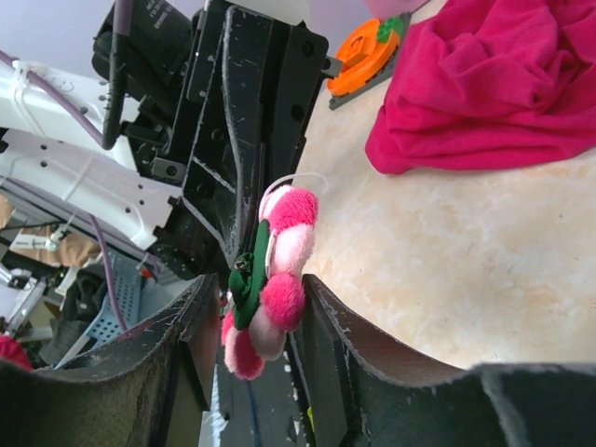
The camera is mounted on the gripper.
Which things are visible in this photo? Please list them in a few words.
Striped plush item, gripper fingers, magenta cloth, robotic hardware, orange object, blue basket
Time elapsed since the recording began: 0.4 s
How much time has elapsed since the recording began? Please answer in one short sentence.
The elapsed time is 0.4 seconds.
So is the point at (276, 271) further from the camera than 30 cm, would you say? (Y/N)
N
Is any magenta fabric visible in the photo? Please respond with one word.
Yes
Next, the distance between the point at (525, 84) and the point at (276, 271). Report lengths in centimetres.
26.4 cm
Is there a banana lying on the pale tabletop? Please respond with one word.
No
